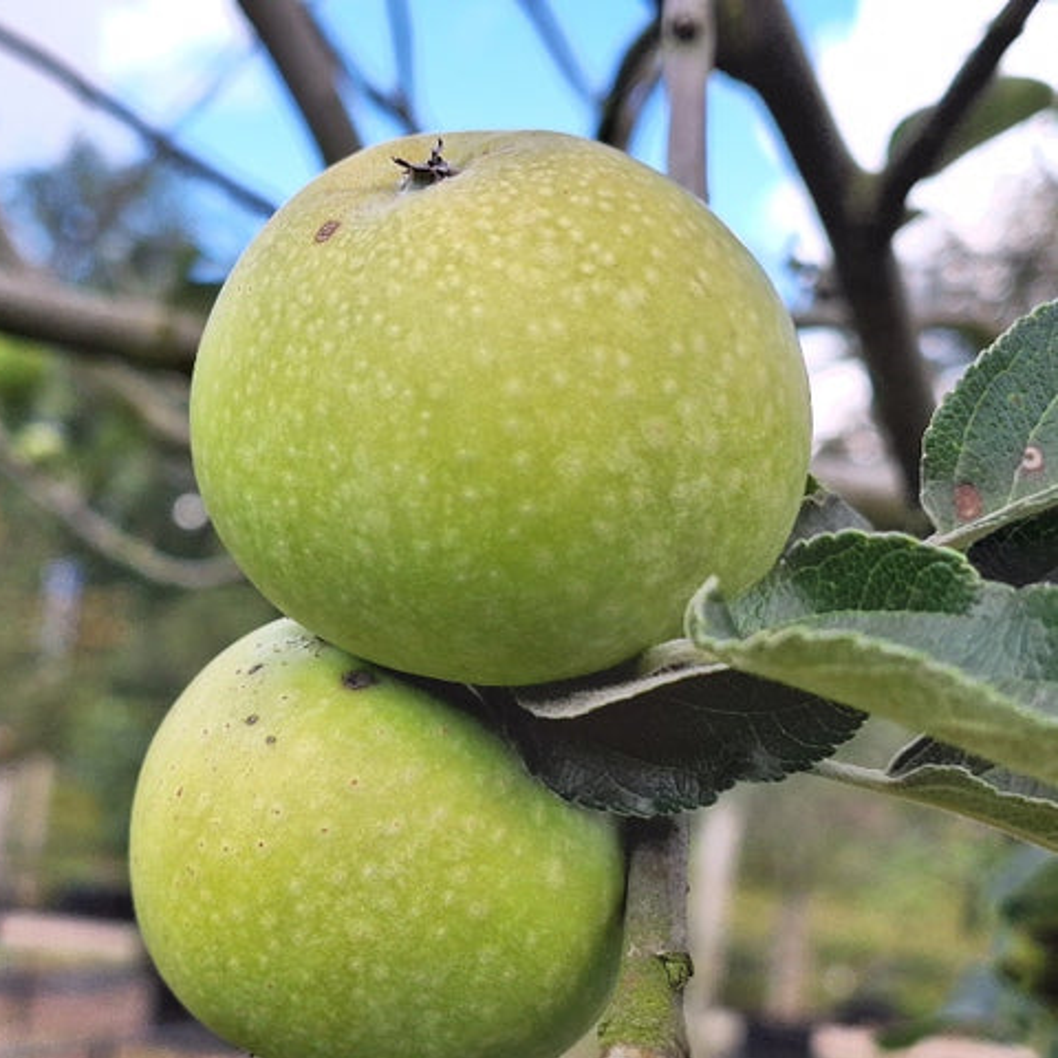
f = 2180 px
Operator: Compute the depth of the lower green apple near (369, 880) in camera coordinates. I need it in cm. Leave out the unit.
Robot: 28.8
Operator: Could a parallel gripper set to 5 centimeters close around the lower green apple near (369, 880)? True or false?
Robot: False
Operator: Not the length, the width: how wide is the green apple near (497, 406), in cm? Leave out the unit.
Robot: 7.7
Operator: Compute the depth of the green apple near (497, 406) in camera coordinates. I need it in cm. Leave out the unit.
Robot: 26.8
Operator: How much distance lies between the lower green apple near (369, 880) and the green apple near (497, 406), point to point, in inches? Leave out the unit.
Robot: 2.6
